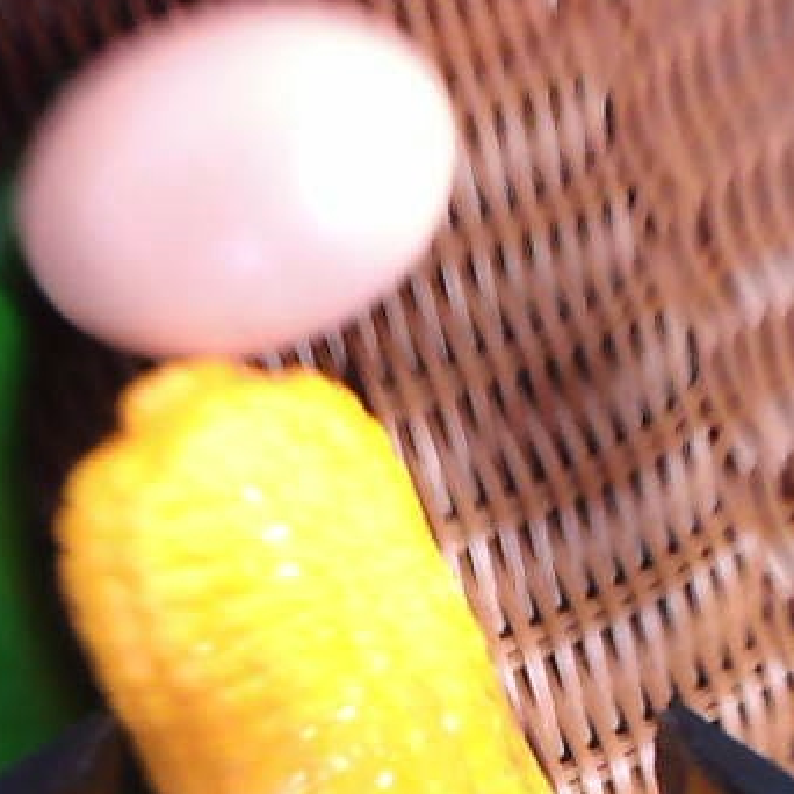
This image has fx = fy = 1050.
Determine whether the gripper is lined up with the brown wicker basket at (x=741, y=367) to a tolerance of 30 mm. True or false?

False

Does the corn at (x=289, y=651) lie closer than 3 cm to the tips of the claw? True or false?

True

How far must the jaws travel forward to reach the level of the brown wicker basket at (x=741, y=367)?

Approx. 3 in

